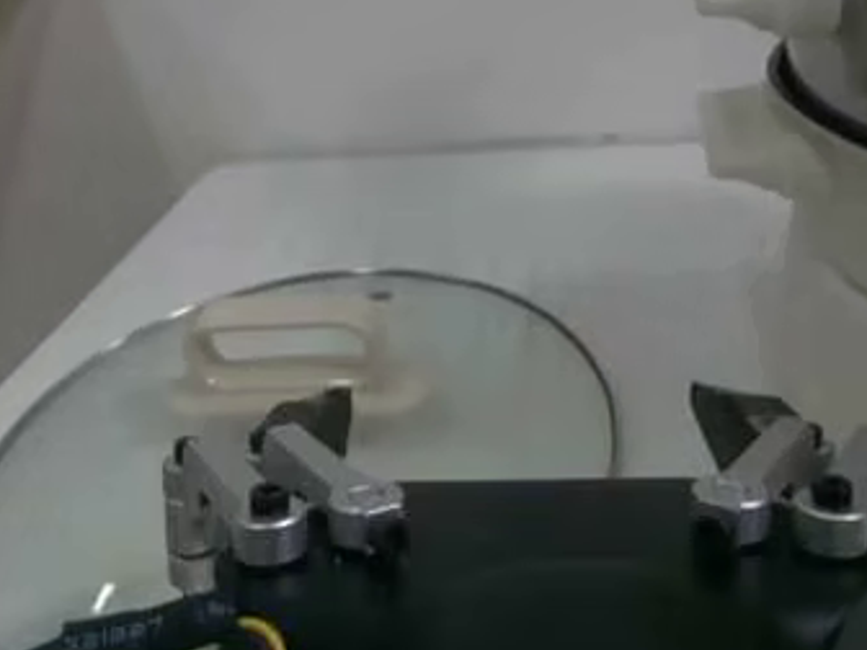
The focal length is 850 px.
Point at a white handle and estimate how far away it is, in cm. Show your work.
Pixel: (762, 156)
Edge pixels: (709, 155), (800, 136)
Apparent size = sqrt((800 - 709)^2 + (155 - 136)^2) = 93 px
Physical size ≈ 3.3 cm
Depth = focal length * physical size / apparent size = 850 * 3.3 / 93 = 30.2 cm
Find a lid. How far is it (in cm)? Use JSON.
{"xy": [481, 390], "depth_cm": 41.0}
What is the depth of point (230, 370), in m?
0.384
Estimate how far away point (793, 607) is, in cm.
13.6
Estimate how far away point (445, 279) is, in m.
0.508
